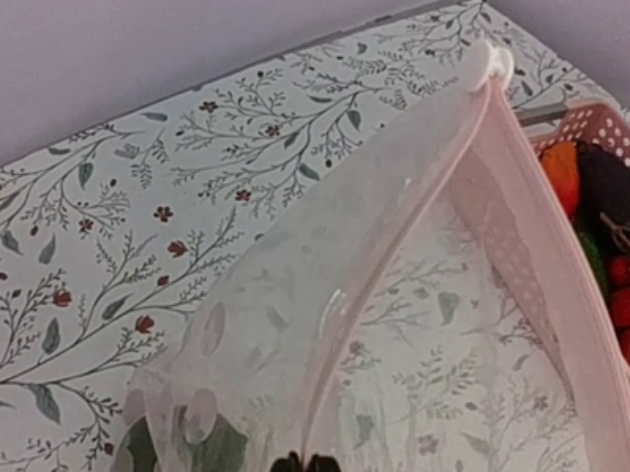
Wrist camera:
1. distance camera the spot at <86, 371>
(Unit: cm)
Roughly 37.3 centimetres
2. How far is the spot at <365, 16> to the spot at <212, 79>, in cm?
Roughly 25.2 centimetres
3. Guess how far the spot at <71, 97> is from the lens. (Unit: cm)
Roughly 48.7 centimetres
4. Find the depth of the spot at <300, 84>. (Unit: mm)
Roughly 588 millimetres
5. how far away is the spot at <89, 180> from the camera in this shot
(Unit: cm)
Roughly 47.5 centimetres
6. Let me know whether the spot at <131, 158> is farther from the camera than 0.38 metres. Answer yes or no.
Yes
